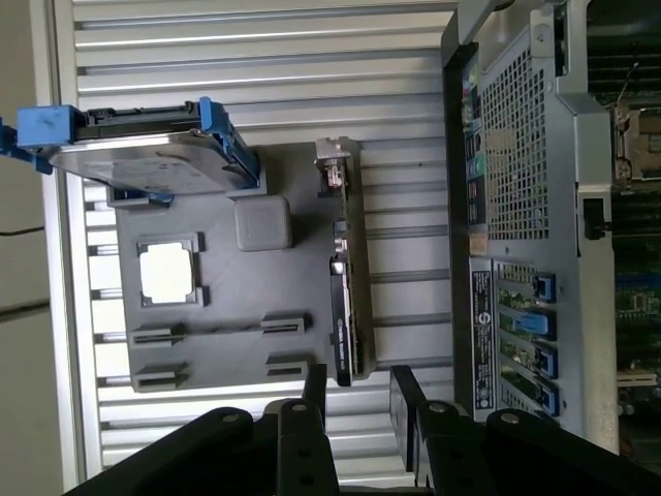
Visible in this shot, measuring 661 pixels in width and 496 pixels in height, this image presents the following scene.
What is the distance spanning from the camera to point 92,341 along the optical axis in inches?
14.25

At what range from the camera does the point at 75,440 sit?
36.7cm

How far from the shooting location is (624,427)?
332mm

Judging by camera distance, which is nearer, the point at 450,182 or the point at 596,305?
the point at 596,305

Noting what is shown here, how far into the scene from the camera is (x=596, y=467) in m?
0.09

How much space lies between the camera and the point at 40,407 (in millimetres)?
1177

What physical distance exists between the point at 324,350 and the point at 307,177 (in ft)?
0.50

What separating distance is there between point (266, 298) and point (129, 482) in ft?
0.91

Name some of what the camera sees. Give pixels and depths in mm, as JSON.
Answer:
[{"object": "grey plastic holder tray", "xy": [300, 269], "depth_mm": 355}, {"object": "thin green circuit card", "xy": [346, 293], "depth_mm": 283}]

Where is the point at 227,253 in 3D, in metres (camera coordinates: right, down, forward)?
(-0.090, 0.001, 0.354)

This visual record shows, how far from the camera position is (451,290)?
34.7 cm

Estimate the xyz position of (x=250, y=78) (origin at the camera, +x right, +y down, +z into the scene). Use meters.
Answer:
(-0.071, -0.154, 0.359)

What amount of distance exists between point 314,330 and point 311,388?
0.743ft

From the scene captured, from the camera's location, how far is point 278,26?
14.11 inches

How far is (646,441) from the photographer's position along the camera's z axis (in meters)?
0.32

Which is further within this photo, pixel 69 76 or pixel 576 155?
pixel 69 76

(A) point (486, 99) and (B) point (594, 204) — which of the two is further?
(A) point (486, 99)

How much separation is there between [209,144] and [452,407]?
0.18 meters
